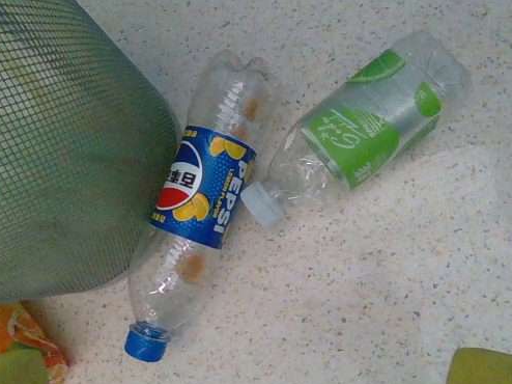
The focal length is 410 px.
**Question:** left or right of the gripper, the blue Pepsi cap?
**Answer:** Left

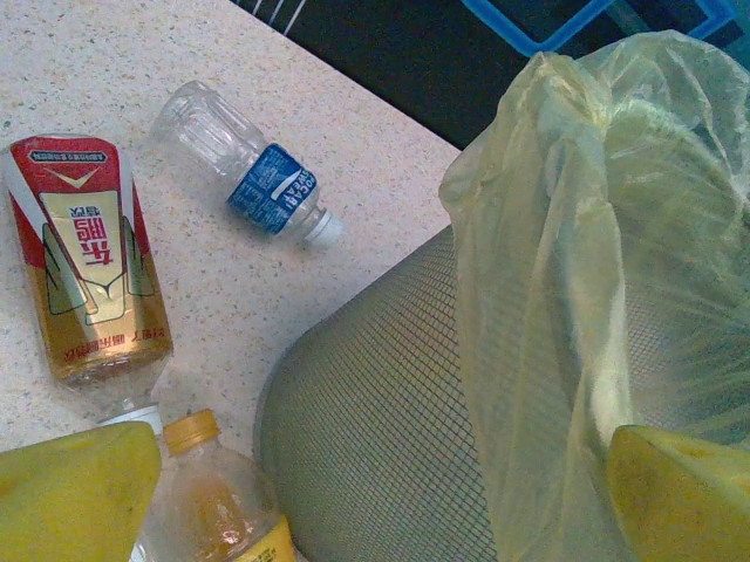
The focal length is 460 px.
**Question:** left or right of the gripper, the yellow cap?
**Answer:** Left

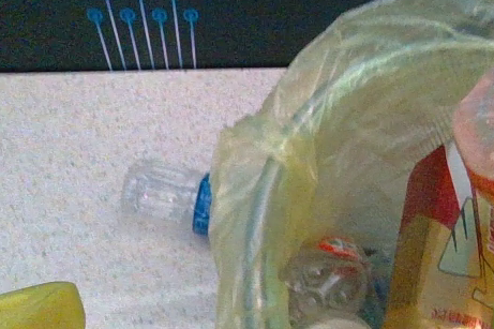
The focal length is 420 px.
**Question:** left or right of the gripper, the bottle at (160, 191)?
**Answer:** Left

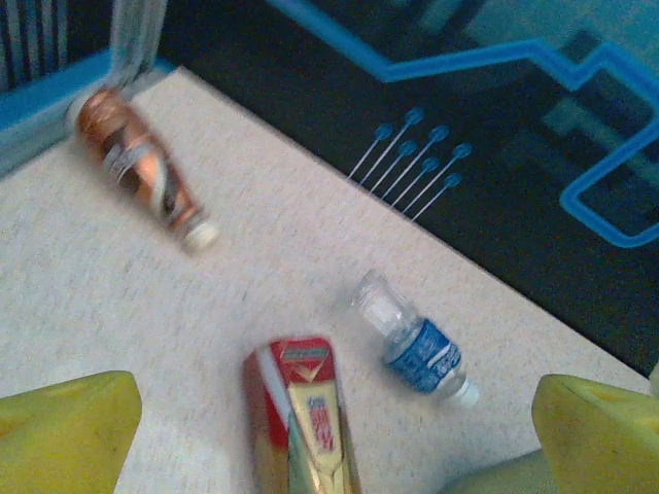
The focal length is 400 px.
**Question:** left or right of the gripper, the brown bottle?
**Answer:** Left

